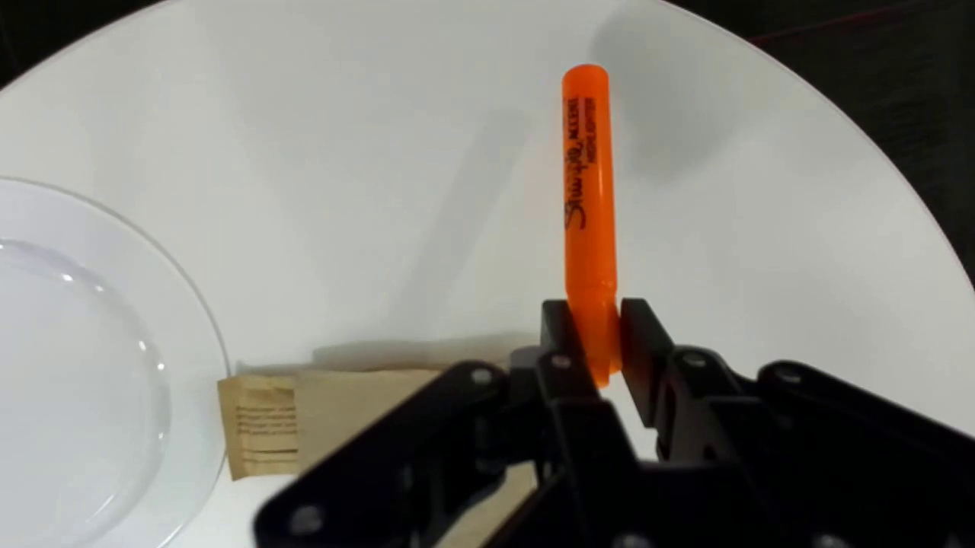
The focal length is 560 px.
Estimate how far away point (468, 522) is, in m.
0.26
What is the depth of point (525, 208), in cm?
25.7
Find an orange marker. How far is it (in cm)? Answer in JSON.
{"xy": [587, 145], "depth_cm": 18.5}
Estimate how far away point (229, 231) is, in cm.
24.2
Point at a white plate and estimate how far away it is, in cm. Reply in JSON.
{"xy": [113, 362], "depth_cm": 23.9}
